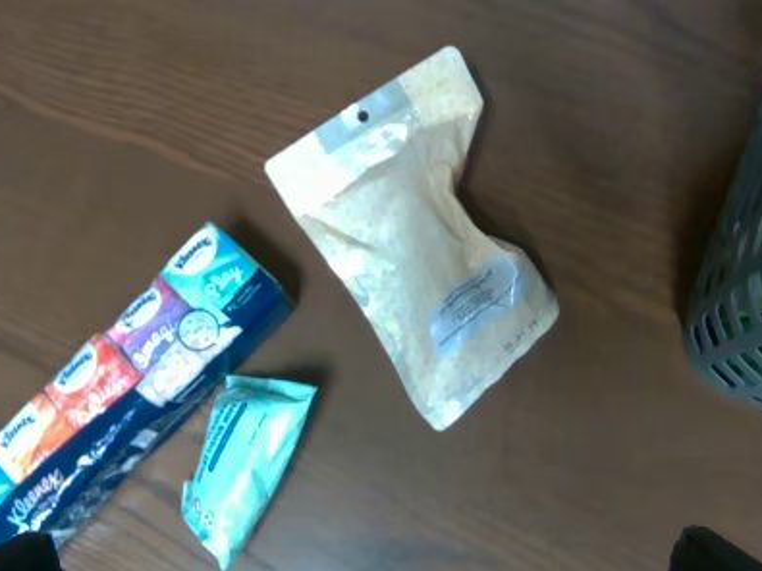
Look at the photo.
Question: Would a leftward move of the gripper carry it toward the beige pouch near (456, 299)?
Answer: no

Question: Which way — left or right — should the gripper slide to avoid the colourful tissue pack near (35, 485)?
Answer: right

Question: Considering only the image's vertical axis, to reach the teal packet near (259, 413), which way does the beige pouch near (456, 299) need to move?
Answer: down

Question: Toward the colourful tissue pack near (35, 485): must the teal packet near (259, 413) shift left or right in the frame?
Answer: left

